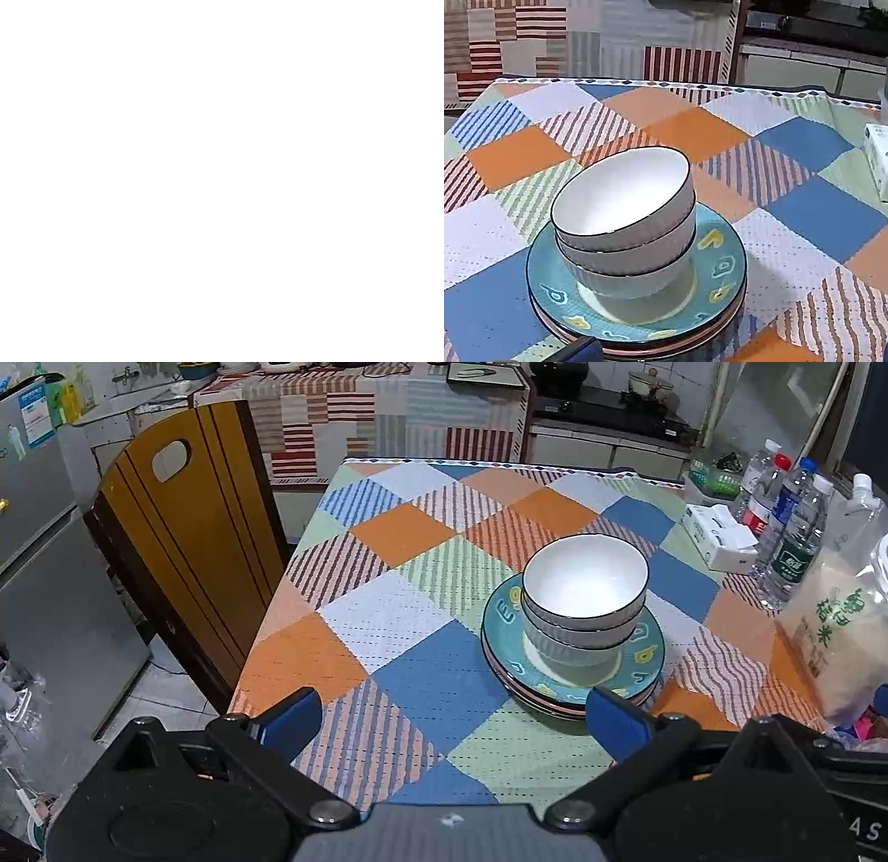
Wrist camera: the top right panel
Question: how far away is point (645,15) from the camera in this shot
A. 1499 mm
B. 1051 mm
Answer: A

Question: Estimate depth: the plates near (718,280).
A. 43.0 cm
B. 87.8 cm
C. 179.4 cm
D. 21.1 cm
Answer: A

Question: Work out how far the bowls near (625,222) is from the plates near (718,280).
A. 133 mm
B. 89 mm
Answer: A

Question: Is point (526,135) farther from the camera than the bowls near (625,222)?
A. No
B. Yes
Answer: B

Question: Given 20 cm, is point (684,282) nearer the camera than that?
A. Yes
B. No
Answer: B

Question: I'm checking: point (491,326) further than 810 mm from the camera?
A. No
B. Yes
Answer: A

